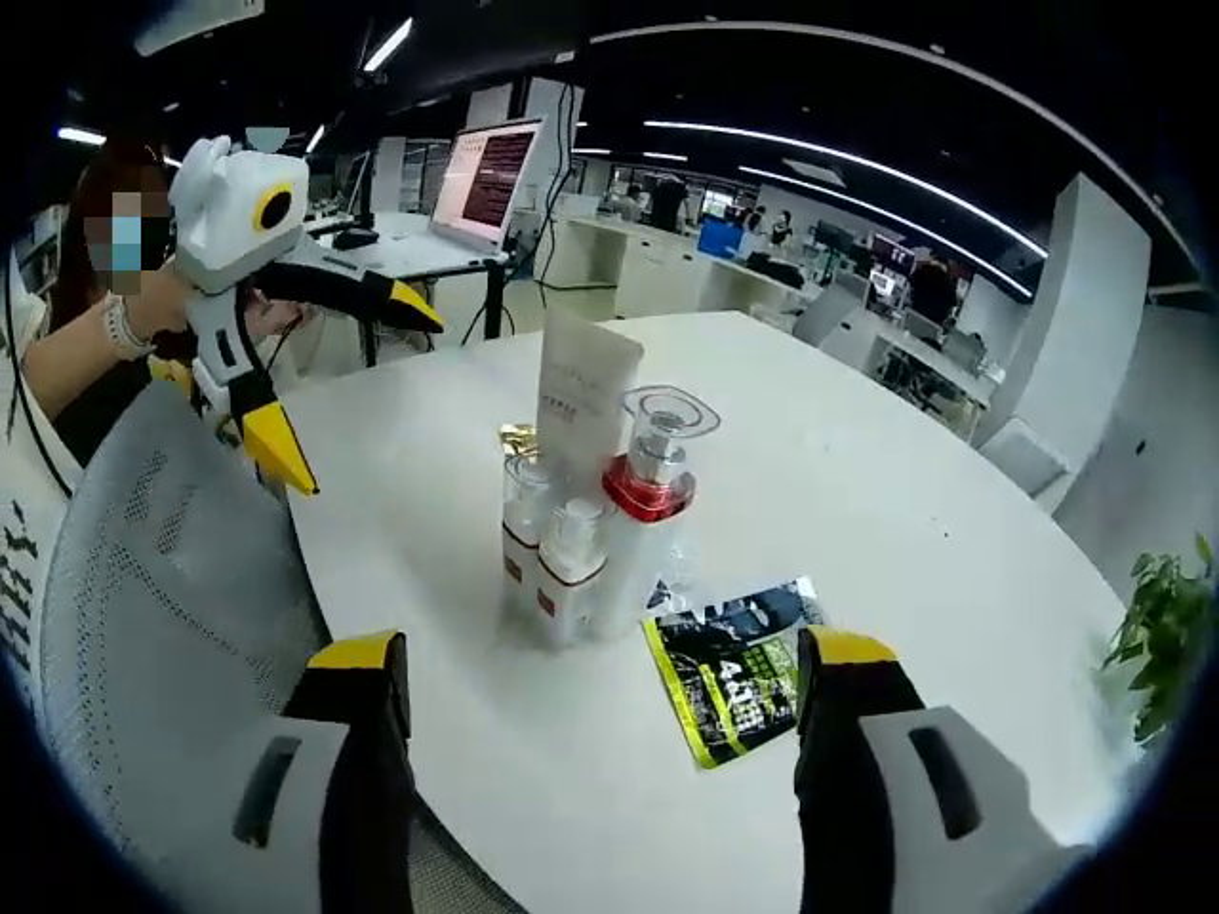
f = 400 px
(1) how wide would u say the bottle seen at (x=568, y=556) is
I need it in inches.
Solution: I'd put it at 1.2 inches.
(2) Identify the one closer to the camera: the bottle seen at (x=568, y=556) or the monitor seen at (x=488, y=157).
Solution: That's the bottle.
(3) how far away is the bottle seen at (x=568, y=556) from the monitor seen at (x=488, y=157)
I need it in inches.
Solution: 27.6 inches
